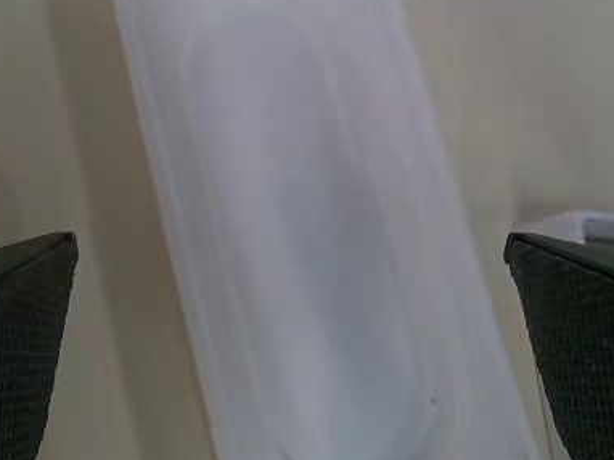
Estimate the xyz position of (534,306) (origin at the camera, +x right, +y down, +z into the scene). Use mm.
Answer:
(34, 11, 100)

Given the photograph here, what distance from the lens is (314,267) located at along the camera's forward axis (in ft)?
0.491

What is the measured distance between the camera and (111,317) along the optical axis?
117mm

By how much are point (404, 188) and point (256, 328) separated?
58 mm

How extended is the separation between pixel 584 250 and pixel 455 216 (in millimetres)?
82

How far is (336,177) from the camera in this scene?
0.521 feet

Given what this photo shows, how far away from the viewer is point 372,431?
149 mm

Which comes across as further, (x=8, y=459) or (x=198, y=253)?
(x=198, y=253)

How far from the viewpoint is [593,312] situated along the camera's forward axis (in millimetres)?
83

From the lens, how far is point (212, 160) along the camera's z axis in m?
0.138

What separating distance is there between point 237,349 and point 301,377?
1.7cm

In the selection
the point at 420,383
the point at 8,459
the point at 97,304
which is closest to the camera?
the point at 8,459

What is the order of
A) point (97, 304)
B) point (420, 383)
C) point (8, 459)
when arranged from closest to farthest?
point (8, 459) < point (97, 304) < point (420, 383)

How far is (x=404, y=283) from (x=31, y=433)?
4.06 inches

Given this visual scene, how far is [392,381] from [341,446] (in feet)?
0.069

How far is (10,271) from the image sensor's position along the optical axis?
2.96 inches

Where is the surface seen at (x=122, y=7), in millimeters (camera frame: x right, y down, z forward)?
(-40, -49, 132)

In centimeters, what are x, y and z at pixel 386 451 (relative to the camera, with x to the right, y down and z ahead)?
(1.8, 5.1, 15.0)

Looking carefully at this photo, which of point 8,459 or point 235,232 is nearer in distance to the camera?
point 8,459

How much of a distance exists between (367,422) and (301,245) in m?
0.043

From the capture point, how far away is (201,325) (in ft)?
0.424

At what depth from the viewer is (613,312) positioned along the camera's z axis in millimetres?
79

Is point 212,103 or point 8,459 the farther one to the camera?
point 212,103
